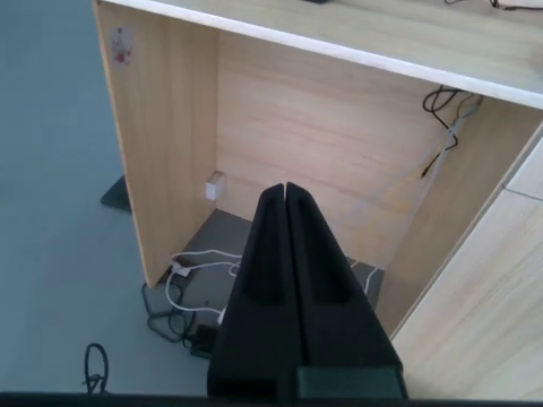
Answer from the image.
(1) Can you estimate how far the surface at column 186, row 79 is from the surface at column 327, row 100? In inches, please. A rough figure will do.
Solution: about 16 inches
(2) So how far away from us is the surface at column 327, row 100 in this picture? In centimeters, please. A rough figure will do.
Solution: about 111 centimeters
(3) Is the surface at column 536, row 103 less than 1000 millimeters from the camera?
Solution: yes
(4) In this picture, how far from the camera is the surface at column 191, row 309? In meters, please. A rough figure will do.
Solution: about 1.24 meters
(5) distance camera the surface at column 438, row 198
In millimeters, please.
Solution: about 955 millimeters
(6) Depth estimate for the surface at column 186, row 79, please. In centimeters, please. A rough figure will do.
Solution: about 104 centimeters
